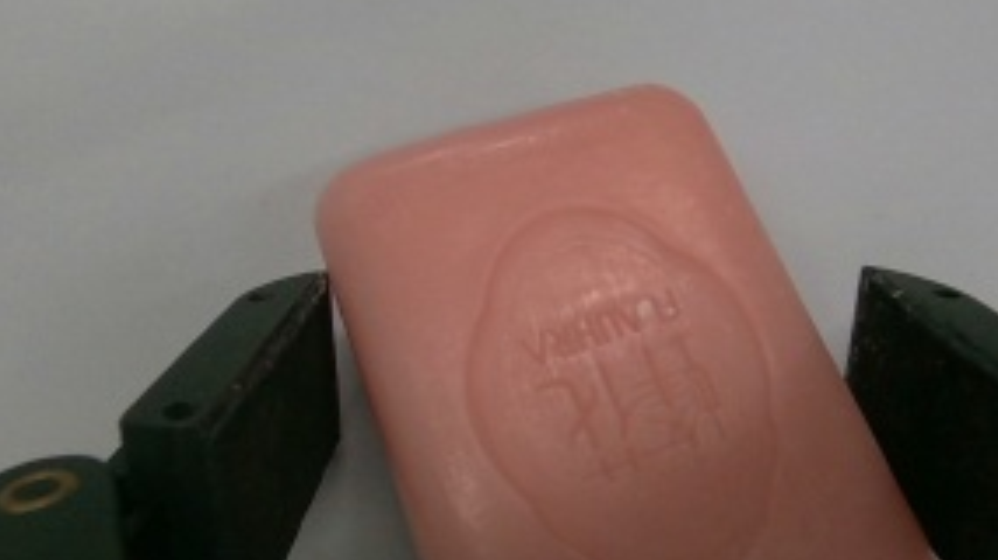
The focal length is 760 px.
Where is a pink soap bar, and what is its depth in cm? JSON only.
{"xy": [674, 547], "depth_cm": 7.8}
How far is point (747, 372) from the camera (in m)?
0.086
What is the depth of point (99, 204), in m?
0.117
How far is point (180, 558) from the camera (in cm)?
6.5
